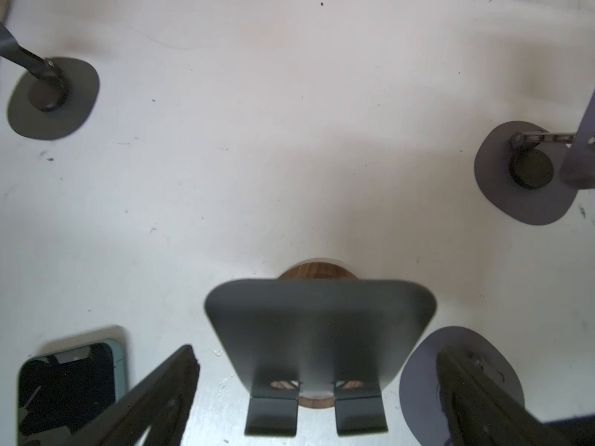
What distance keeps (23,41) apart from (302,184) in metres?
0.321

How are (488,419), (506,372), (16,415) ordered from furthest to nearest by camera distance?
(16,415) → (506,372) → (488,419)

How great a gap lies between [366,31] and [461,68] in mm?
99

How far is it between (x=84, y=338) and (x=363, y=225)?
23.4 cm

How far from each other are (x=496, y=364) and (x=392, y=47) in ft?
0.892

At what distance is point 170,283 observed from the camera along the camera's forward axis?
20.9 cm

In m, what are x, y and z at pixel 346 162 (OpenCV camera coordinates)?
(0.044, -0.050, 0.218)

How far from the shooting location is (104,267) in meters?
0.216

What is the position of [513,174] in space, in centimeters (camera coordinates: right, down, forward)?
(18.3, -3.8, 19.8)

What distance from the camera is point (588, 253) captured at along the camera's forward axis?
0.604 ft

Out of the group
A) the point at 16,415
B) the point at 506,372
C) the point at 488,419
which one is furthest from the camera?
the point at 16,415

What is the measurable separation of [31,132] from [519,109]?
45.1 cm

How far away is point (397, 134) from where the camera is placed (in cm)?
21.9

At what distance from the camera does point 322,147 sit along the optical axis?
223mm

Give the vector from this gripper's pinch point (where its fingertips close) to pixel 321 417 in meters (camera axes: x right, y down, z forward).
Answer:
(0.011, 0.081, 0.084)

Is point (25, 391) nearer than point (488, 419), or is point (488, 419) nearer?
point (488, 419)

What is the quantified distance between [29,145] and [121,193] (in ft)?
0.339

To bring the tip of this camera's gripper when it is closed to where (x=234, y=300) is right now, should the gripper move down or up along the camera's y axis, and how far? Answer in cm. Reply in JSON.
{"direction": "up", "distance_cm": 3.0}

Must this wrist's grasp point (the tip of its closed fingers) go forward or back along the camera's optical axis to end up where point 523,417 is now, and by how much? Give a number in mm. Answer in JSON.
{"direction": "back", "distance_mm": 36}

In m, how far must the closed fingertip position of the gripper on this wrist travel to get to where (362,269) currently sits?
0.113

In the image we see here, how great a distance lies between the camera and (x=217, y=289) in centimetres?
6.8

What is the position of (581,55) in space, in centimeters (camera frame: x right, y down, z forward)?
(27.6, -15.2, 22.1)

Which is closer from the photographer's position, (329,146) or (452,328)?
(452,328)

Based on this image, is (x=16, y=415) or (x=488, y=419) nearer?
(x=488, y=419)

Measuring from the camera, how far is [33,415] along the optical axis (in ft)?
0.635

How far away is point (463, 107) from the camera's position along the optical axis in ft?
0.720

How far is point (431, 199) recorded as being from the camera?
20.5cm
